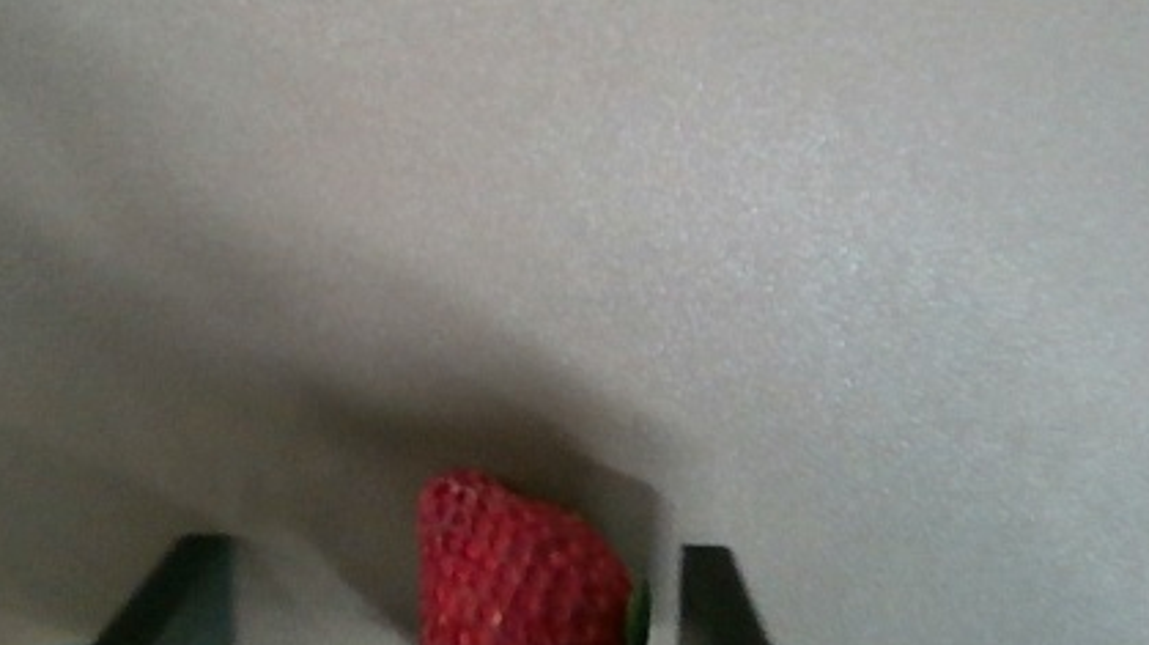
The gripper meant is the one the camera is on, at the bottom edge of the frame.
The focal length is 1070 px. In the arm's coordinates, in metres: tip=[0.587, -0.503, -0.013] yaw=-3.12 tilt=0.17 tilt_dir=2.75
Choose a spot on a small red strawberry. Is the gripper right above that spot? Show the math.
Small red strawberry: at (530, 610)
Going straight down, the gripper lands at: (457, 627)
Error right in the image ≈ 0.007 m
Error up in the image ≈ 0.017 m
Image right, in the arm's axes = (cos(yaw), sin(yaw)) = (cos(-3.12), sin(-3.12)) = (-1.000, -0.022)
Image up, in the arm's axes = (-sin(yaw), cos(yaw)) = (0.022, -1.000)
Move = error right × image right + error up × image up = 0.007 × (-1.000, -0.022) + 0.017 × (0.022, -1.000) = (-0.007, -0.017) m
New position = tip + move = (0.587, -0.503) + (-0.007, -0.017) = (0.580, -0.520) m
Length of the move = √((-0.007)² + (-0.017)²) = 0.018 m
Lined up (within 0.02 m)? 0.018 < 0.02, so yes
